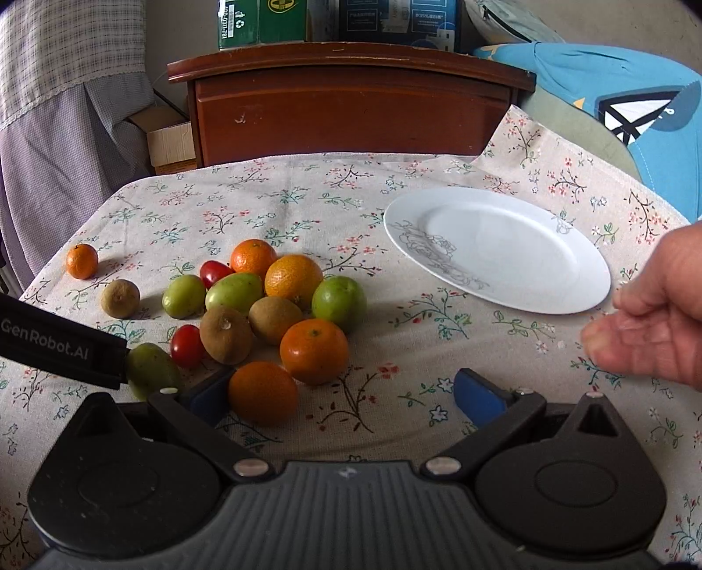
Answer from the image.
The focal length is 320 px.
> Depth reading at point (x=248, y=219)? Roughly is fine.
about 29 cm
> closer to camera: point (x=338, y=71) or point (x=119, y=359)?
point (x=119, y=359)
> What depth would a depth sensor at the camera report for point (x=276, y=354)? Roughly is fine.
about 17 cm
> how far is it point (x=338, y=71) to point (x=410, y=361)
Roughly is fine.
about 36 cm
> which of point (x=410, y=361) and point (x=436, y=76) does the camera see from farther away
point (x=436, y=76)
